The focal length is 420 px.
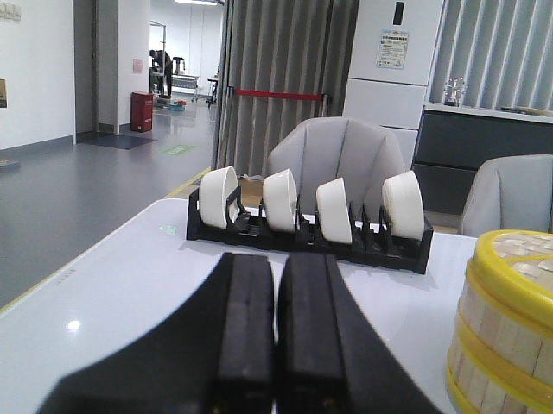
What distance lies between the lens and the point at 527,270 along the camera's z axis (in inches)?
14.39

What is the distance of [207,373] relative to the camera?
0.218ft

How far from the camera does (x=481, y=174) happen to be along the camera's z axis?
3.500 ft

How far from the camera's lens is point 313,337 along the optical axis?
0.259 feet

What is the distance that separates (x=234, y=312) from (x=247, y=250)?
2.043 ft

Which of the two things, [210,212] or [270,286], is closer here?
[270,286]

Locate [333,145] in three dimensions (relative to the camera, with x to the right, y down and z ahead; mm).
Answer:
(212, -160, 1586)

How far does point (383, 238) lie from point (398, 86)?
2.83 m

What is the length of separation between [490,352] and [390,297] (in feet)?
0.78

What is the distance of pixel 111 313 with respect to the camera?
0.50 m

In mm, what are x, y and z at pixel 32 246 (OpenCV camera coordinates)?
(-1402, 335, 2447)

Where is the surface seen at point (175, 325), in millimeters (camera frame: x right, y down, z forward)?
(-19, 25, 78)

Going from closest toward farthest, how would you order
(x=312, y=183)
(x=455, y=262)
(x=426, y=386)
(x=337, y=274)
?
(x=337, y=274) → (x=426, y=386) → (x=455, y=262) → (x=312, y=183)

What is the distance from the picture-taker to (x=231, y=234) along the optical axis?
0.72 meters

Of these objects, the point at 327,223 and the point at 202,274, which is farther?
the point at 327,223

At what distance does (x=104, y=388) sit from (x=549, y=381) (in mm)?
372

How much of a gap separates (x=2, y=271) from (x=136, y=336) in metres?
2.11

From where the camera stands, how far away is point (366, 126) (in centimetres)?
157.5

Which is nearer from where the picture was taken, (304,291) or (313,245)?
(304,291)

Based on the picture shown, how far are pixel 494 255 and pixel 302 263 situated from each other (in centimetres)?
34.8

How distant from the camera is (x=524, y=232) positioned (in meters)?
0.47

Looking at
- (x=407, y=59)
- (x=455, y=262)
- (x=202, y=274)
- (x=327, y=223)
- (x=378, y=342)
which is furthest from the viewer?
(x=407, y=59)

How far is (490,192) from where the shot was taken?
1028 millimetres
